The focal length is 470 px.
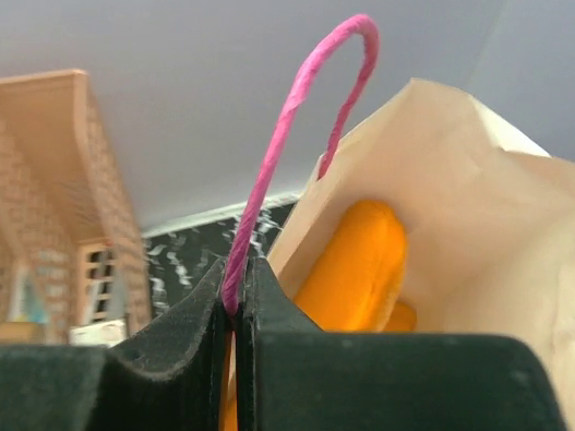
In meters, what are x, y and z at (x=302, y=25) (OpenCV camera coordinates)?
(0.015, -0.193, 0.481)

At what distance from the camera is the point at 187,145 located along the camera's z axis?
1.832ft

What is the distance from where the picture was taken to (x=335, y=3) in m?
0.47

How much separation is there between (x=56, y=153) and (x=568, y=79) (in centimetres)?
50.6

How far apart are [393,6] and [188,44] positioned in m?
0.22

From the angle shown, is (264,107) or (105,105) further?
(264,107)

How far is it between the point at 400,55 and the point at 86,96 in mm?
352

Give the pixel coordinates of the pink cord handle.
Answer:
[282, 130]

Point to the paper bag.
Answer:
[510,275]

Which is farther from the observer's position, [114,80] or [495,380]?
[114,80]

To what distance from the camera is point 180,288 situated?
0.59m

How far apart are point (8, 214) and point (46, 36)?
0.537 feet

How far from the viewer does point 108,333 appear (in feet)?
1.58

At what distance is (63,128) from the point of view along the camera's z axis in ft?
1.45

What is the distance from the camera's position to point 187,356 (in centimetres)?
7.1

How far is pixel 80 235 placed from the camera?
0.57 m

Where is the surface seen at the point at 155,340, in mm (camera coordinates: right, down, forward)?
(-23, 21, 80)

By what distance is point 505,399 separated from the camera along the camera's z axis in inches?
1.27

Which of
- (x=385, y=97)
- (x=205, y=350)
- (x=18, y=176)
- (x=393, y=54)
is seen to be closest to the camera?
(x=205, y=350)
